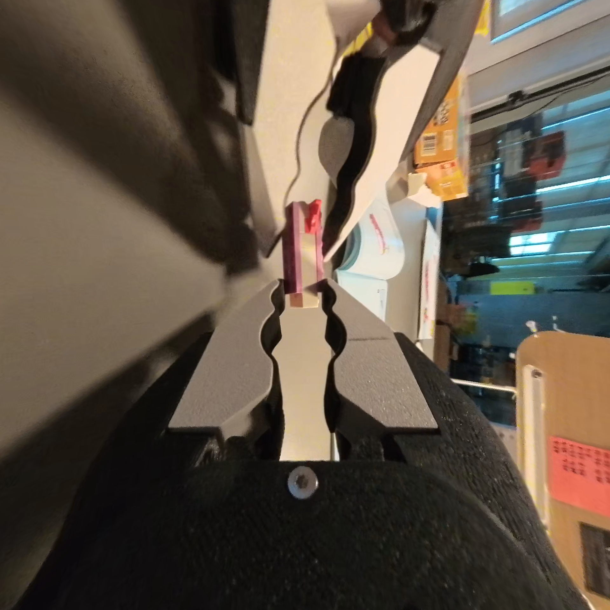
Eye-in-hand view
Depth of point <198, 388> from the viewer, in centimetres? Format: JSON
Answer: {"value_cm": 7.4}
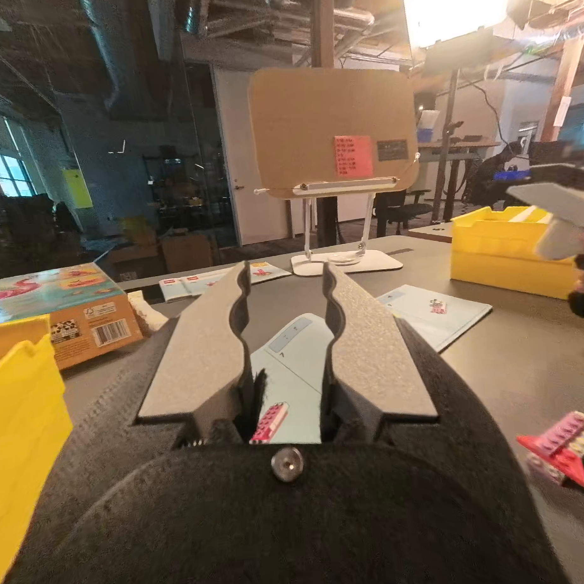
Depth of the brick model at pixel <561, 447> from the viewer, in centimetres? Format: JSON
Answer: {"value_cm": 15.2}
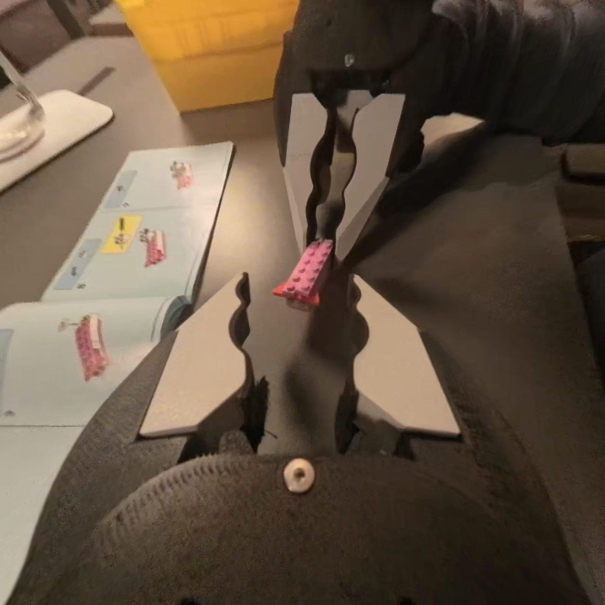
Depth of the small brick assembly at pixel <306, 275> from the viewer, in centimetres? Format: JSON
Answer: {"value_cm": 15.4}
